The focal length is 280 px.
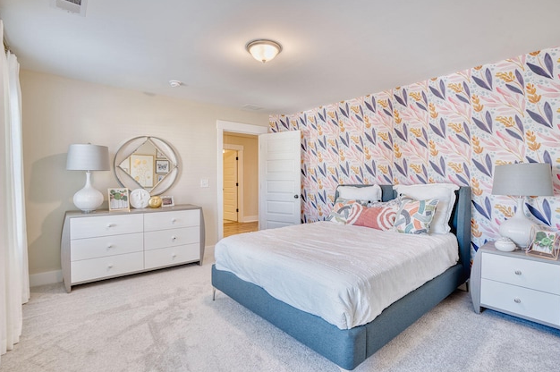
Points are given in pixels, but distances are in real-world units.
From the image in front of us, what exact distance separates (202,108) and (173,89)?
68cm

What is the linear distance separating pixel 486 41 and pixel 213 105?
11.5 feet

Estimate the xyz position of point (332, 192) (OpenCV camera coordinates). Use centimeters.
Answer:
(84, 11, 444)

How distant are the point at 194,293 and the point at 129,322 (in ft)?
2.24

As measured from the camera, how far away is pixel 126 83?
3.44 metres

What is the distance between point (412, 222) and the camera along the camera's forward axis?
280cm

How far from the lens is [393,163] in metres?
3.68

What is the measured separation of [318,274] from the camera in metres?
1.74

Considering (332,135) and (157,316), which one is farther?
(332,135)

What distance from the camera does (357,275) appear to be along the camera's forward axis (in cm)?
170

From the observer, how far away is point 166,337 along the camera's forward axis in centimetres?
208

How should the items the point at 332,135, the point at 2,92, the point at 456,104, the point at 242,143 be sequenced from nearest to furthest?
the point at 2,92, the point at 456,104, the point at 332,135, the point at 242,143

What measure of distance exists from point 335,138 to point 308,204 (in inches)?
48.5

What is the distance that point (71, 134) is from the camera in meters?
3.31

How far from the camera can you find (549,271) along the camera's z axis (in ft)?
6.96

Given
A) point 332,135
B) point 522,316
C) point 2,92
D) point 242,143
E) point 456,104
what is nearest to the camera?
point 2,92

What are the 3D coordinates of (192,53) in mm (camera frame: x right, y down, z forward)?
(-809, -1234, 2580)

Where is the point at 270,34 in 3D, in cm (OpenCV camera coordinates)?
(-8, -122, 223)

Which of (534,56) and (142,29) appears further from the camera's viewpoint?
(534,56)

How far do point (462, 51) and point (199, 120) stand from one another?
3.41m

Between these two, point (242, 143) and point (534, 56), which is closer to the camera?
point (534, 56)

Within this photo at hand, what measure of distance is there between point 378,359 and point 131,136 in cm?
373

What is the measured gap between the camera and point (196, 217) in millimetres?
3772
